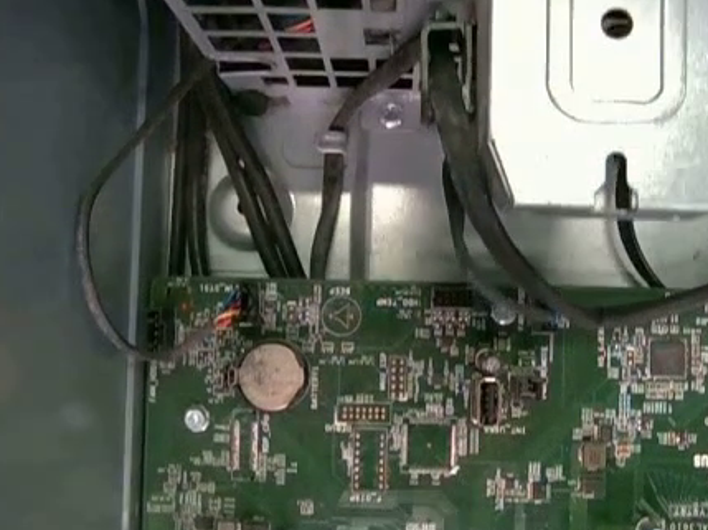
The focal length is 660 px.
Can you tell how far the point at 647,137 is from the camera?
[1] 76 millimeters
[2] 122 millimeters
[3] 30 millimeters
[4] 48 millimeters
2
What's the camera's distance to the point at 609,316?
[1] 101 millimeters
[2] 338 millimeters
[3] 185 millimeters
3
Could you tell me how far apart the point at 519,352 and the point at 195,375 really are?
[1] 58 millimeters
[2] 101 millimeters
2
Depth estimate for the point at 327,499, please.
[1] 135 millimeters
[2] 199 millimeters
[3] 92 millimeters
2
